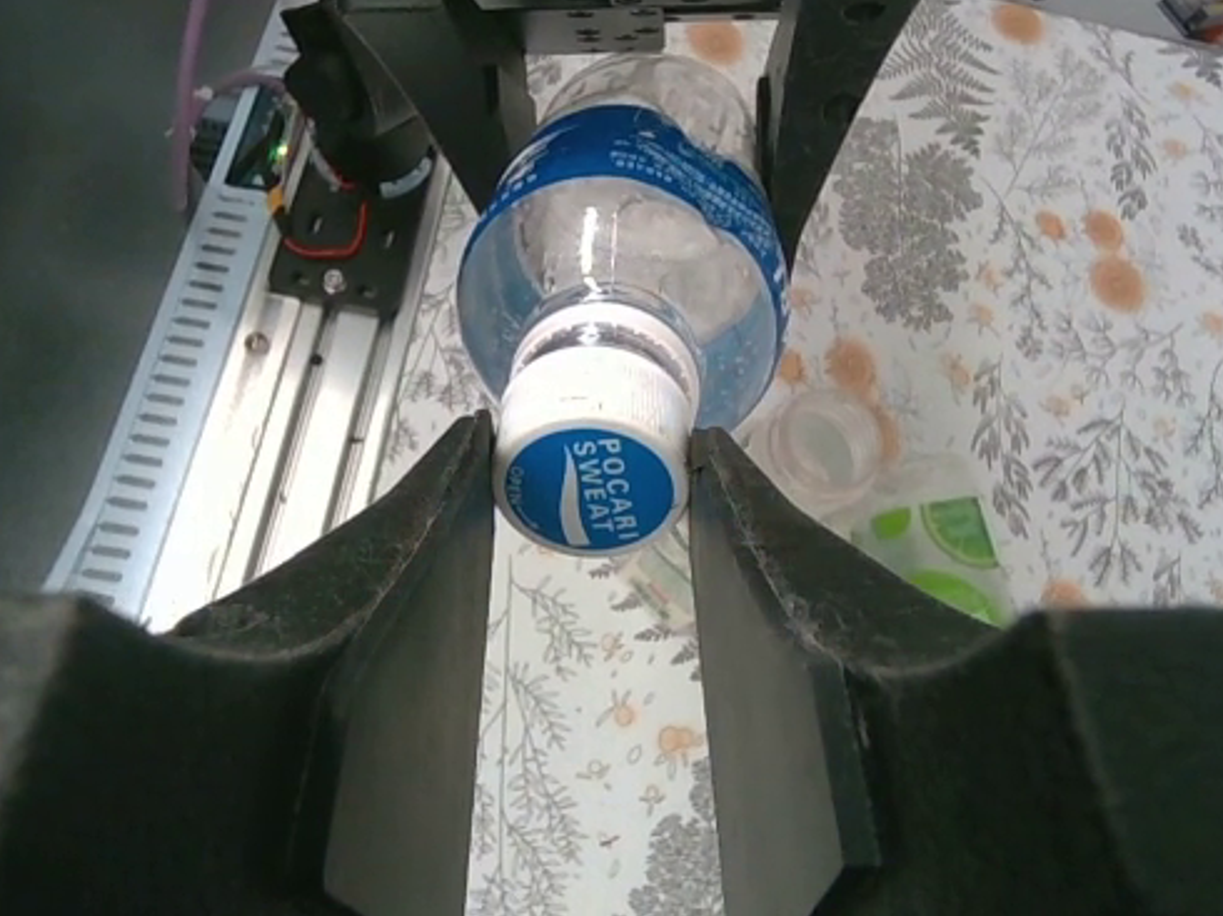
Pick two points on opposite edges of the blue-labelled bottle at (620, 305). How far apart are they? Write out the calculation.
Real size ≈ 6.2 cm
Edge pixels: (465, 339), (785, 270)
Apparent size = √((785 - 465)² + (339 - 270)²) = 327 px
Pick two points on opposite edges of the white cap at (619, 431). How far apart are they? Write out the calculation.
Real size ≈ 2.6 cm
Edge pixels: (503, 421), (687, 438)
Apparent size = √((687 - 503)² + (438 - 421)²) = 185 px
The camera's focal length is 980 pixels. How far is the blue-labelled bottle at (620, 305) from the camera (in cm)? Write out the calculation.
Depth = focal length · real size / apparent size = 980 · 6.2 / 327 = 18.6 cm
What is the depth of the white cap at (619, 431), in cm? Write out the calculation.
Depth = focal length · real size / apparent size = 980 · 2.6 / 185 = 13.8 cm
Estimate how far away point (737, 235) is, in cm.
18.0
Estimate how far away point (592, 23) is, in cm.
23.8
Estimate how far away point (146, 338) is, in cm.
50.5
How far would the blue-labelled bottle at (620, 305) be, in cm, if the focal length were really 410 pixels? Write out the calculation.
Depth = focal length · real size / apparent size = 410 · 6.2 / 327 = 7.8 cm
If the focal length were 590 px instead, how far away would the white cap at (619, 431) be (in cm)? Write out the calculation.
Depth = focal length · real size / apparent size = 590 · 2.6 / 185 = 8.3 cm
